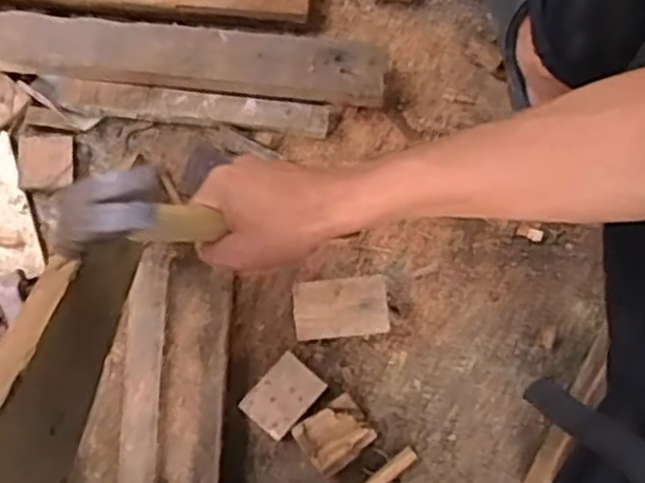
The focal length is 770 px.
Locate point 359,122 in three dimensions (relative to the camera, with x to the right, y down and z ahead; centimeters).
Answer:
(4.3, -13.7, 89.3)

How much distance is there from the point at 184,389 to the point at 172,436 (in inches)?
1.90

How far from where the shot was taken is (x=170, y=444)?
787mm

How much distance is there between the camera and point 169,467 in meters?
0.782

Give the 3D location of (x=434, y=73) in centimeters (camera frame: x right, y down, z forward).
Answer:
(13.1, -19.7, 91.0)

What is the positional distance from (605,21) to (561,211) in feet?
0.822

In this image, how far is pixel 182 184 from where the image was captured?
0.860 metres

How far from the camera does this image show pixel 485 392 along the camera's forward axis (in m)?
0.836

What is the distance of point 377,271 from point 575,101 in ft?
1.487

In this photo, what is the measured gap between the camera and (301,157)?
878mm

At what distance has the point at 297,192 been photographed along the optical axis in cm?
49.8

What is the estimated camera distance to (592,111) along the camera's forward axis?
1.375 ft

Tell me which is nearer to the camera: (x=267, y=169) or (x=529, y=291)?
(x=267, y=169)

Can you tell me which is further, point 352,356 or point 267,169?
point 352,356

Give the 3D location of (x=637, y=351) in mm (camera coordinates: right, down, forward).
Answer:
(199, 70, 496)

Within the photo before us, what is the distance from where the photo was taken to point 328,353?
2.758 ft

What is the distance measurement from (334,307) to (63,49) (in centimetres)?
41.4

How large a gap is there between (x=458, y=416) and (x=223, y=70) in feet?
1.490

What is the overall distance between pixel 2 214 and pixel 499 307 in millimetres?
568

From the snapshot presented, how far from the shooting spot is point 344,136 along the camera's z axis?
893 millimetres

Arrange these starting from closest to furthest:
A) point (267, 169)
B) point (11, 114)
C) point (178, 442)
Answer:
1. point (267, 169)
2. point (178, 442)
3. point (11, 114)

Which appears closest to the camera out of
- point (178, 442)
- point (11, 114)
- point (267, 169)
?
point (267, 169)

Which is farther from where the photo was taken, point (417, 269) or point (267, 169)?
point (417, 269)
